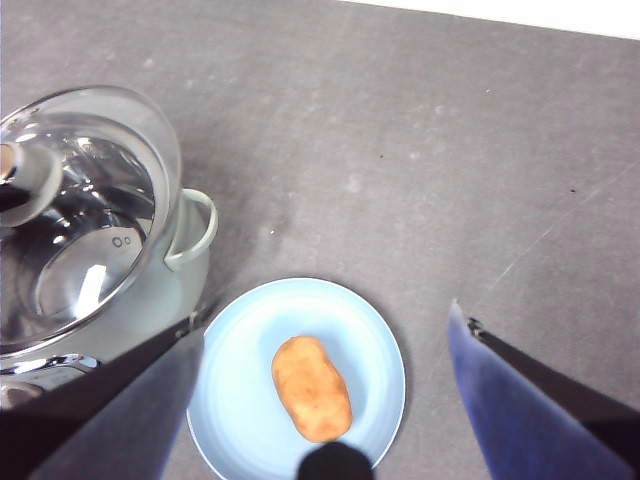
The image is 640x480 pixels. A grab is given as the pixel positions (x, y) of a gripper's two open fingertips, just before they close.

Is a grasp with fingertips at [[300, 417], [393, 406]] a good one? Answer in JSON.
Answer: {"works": false, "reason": "finger_hits_object"}

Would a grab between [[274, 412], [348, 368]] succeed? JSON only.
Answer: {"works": true}

